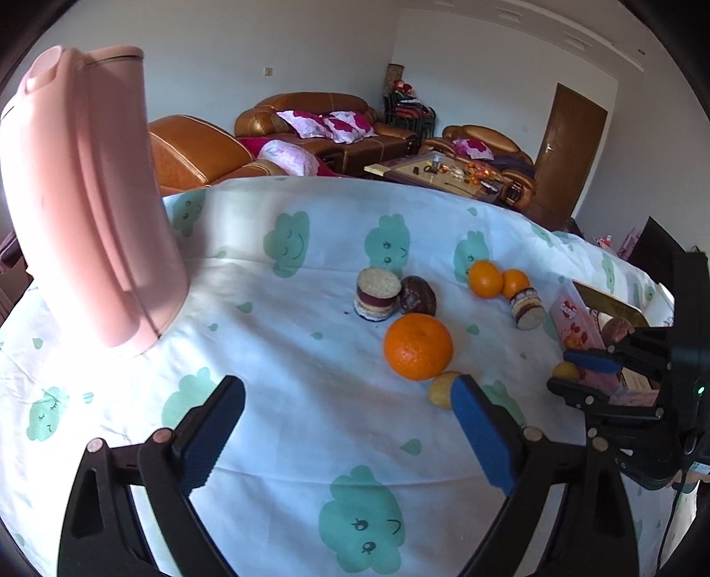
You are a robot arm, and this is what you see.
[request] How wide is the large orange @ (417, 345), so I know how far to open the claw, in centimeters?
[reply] 4.5 cm
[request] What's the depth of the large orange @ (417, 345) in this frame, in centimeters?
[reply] 16.6 cm
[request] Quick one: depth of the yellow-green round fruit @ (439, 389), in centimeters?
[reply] 16.0 cm
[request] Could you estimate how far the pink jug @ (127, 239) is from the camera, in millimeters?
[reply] 128 mm
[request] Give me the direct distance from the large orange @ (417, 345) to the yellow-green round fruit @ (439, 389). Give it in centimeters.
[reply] 3.2 cm
